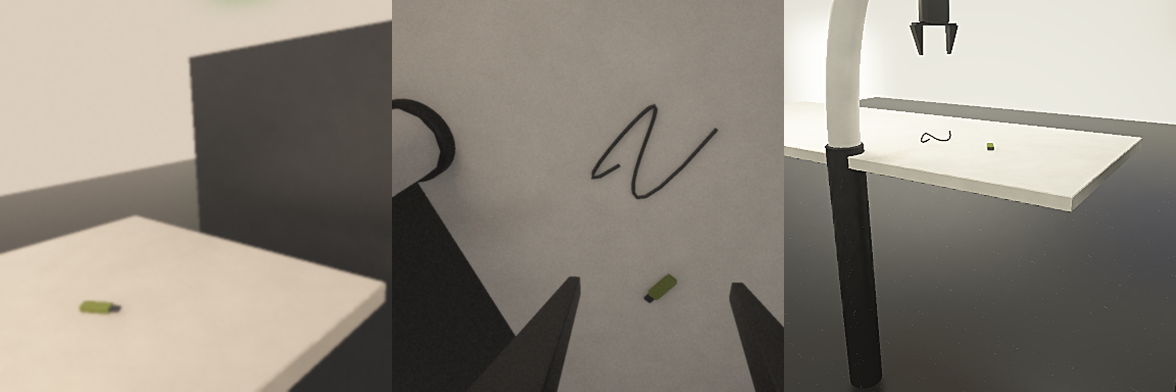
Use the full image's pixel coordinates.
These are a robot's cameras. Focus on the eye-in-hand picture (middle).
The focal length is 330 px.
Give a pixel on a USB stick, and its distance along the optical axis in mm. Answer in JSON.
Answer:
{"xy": [661, 288], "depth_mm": 436}

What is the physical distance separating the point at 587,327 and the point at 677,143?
0.309m

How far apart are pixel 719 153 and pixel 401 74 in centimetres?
34.9

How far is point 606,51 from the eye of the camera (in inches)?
13.00

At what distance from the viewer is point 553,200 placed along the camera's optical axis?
0.413 meters

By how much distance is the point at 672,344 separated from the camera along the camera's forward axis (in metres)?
0.491

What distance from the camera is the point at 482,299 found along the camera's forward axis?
1.423 meters

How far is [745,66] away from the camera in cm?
31.2

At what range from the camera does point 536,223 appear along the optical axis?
1.414 feet

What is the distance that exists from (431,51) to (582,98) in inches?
6.08

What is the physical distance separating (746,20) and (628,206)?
0.774 ft

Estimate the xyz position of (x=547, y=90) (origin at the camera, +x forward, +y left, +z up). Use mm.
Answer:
(357, 41, 112)

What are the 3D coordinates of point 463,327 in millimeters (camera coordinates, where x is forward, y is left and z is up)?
(1507, 518, -561)

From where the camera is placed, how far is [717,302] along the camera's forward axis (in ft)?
1.460

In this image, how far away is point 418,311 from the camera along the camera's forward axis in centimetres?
149.8
